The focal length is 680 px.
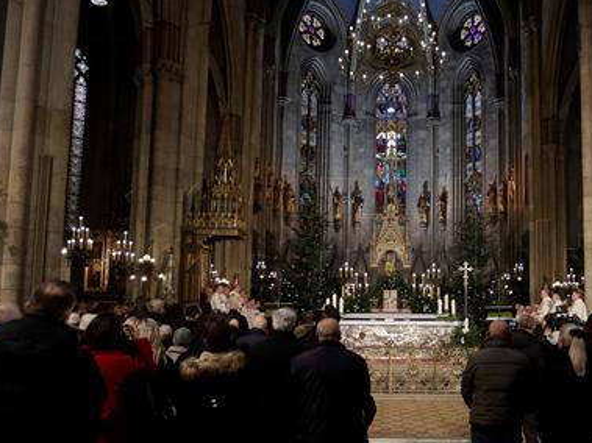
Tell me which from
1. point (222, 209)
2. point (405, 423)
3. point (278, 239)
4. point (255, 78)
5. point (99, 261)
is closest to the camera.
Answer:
point (405, 423)

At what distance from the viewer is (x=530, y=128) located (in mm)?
25007

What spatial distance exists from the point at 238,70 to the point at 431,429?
18.8m

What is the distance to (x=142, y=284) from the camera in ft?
52.9

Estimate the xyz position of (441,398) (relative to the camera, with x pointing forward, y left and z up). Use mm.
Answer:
(12570, -2755, -3355)

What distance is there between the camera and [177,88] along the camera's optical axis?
18303mm

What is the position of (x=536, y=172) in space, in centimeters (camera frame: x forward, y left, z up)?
(2411, -884, 182)

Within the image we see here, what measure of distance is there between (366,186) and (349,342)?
23284 millimetres

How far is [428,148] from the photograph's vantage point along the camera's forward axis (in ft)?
122

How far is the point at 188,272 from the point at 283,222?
1560cm

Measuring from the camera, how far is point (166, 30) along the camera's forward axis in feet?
60.3

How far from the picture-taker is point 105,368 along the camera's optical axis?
4692 mm

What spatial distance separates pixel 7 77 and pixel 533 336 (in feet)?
27.0

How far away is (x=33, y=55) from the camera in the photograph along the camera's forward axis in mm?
10565

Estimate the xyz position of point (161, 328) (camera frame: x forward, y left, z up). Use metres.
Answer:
(7.13, 1.33, -1.09)

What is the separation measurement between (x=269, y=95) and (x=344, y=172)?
277 inches

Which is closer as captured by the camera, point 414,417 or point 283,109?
point 414,417

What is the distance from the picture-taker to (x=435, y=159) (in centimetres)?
3700

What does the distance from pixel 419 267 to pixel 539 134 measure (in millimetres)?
12602

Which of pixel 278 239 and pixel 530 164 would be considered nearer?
pixel 530 164

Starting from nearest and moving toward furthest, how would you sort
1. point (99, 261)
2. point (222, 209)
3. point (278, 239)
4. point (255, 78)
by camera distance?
point (222, 209) → point (99, 261) → point (255, 78) → point (278, 239)

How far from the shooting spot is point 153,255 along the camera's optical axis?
16412 mm

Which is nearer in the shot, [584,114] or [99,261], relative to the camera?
[584,114]
